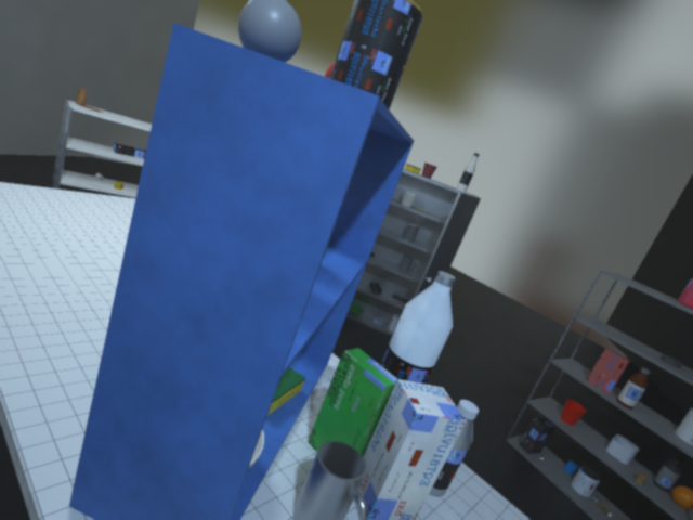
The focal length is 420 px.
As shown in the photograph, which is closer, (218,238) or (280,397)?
(218,238)

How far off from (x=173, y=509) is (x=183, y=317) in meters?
0.211

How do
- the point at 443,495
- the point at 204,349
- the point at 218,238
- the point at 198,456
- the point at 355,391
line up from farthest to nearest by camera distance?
1. the point at 443,495
2. the point at 355,391
3. the point at 198,456
4. the point at 204,349
5. the point at 218,238

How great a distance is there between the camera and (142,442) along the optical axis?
16.69 inches

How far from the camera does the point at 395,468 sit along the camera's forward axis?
0.539 m

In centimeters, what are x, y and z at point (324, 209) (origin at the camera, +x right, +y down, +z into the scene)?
(-1.8, -4.0, 33.6)

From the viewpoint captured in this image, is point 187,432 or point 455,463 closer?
point 187,432

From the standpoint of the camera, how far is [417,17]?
1.420 feet

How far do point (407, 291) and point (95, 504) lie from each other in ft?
8.231

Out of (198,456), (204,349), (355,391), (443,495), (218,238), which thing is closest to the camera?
(218,238)

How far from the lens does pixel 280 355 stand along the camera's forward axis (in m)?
0.371

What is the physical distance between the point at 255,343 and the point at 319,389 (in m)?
0.493

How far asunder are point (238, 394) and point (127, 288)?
0.464ft

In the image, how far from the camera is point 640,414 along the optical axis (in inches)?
66.91

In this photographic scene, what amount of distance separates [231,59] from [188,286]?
19.2 centimetres

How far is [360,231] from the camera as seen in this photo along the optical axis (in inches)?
33.29

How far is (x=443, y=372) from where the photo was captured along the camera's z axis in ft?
8.309

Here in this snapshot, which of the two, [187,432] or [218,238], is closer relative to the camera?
[218,238]

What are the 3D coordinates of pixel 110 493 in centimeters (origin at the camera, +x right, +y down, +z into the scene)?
(-24.8, 24.6, 44.7)

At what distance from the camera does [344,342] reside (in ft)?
8.010

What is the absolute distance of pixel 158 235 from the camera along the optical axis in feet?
1.219

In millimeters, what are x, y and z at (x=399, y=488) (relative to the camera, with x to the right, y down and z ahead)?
(68, 297, 554)

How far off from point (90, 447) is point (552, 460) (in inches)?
84.83
